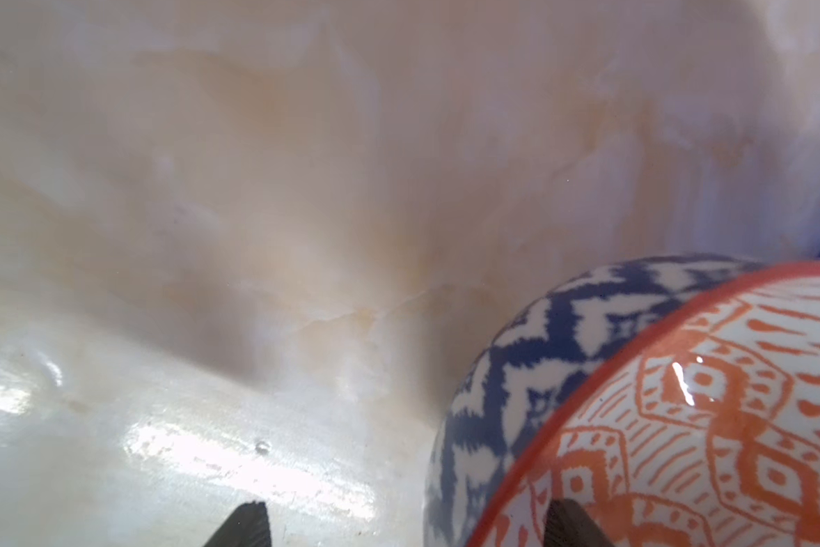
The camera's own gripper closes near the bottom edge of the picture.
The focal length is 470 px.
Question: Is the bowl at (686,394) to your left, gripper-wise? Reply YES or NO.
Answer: NO

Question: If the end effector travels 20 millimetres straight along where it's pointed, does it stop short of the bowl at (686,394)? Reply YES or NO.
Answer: YES

